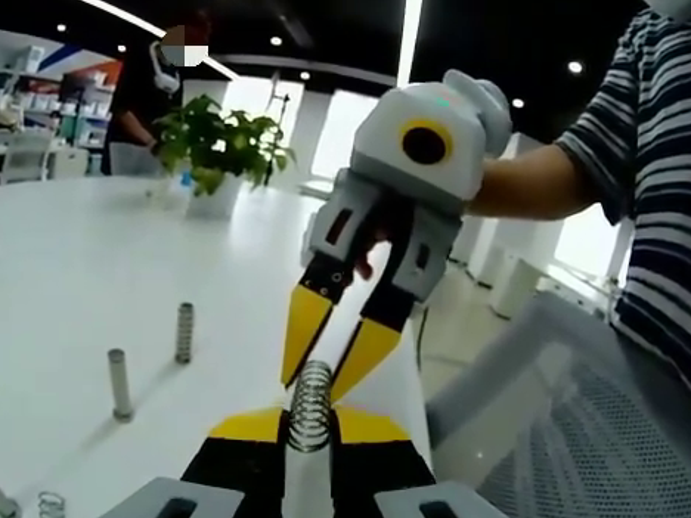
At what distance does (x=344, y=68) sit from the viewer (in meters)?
4.224

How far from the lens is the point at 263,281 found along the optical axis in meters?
0.473

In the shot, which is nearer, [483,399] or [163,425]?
[163,425]

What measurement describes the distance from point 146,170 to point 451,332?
2623 millimetres

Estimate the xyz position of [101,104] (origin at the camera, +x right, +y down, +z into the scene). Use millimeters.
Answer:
(-3457, -2295, 3074)

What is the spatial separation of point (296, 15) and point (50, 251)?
13.595 feet

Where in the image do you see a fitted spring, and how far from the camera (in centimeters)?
[183, 334], 23.3 centimeters

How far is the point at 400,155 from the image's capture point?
160 millimetres

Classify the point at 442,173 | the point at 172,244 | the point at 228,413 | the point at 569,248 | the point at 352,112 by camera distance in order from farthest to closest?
1. the point at 352,112
2. the point at 569,248
3. the point at 172,244
4. the point at 228,413
5. the point at 442,173

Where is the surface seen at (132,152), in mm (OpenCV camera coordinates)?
(-921, -475, 1081)

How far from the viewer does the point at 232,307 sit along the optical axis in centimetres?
36.4

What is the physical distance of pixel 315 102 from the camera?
4771 mm

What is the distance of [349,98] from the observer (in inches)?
185.97

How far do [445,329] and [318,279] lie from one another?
9.205 feet

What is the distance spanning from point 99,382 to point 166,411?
6.2 cm

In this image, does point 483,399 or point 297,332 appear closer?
point 297,332

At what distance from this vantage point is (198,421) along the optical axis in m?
0.186

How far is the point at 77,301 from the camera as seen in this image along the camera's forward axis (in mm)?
248
